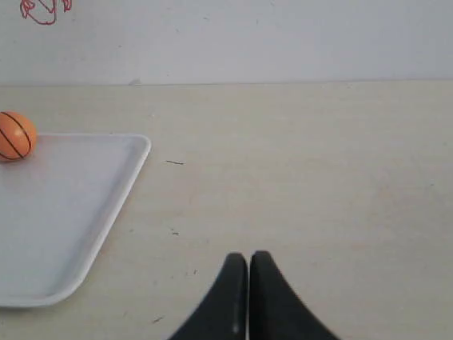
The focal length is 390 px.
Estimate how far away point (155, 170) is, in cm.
41.7
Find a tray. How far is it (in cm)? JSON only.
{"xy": [89, 239], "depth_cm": 33.8}
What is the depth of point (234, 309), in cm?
8.4
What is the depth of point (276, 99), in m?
0.546
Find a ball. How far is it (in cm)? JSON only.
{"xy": [11, 136], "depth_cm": 41.7}
